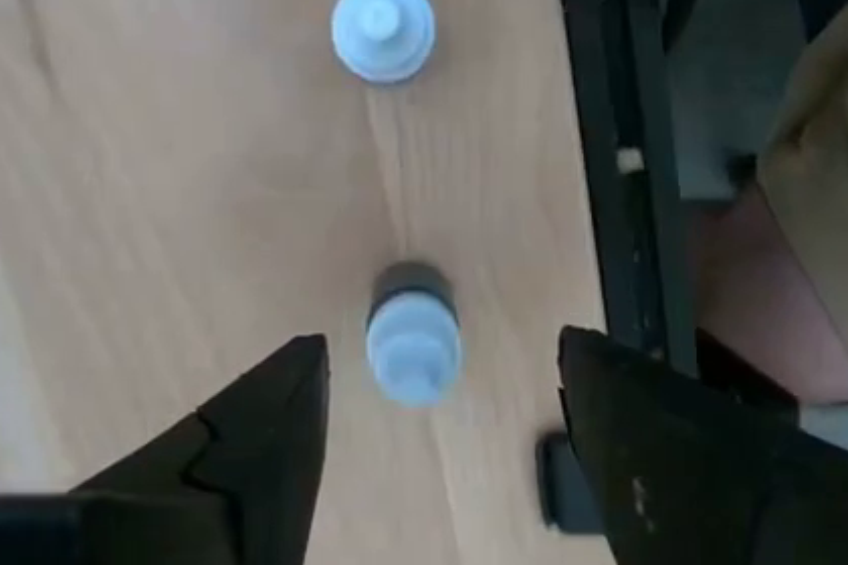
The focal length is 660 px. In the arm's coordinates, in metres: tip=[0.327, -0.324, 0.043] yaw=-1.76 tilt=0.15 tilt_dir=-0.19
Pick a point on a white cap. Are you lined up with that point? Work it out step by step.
White cap: at (410, 337)
Spot straight below the gripper: (437, 341)
Error right in the image ≈ -0.004 m
Error up in the image ≈ 0.001 m
Image right, in the arm's axes = (cos(yaw), sin(yaw)) = (cos(-1.76), sin(-1.76)) = (-0.188, -0.982)
Image up, in the arm's axes = (-sin(yaw), cos(yaw)) = (0.982, -0.188)
Move = error right * image right + error up * image up = -0.004 * (-0.188, -0.982) + 0.001 * (0.982, -0.188) = (0.002, 0.004) m
Goal = tip + move = (0.327, -0.324) + (0.002, 0.004) = (0.329, -0.320) m
Length of the move = sqrt(0.002^2 + 0.004^2) = 0.004 m
Lined up (within 0.02 m)? 0.004 < 0.02, so yes
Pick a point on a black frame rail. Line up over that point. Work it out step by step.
Black frame rail: at (598, 103)
Spot straight below the gripper: (437, 341)
Error right in the image ≈ 0.036 m
Error up in the image ≈ 0.040 m
Image right, in the arm's axes = (cos(yaw), sin(yaw)) = (cos(-1.76), sin(-1.76)) = (-0.188, -0.982)
Image up, in the arm's axes = (-sin(yaw), cos(yaw)) = (0.982, -0.188)
Move = error right * image right + error up * image up = 0.036 * (-0.188, -0.982) + 0.040 * (0.982, -0.188) = (0.033, -0.043) m
Goal = tip + move = (0.327, -0.324) + (0.033, -0.043) = (0.360, -0.367) m
Length of the move = sqrt(0.033^2 + (-0.043)^2) = 0.054 m
Lined up before the move (within 0.02 m)? 0.054 >= 0.02, so no
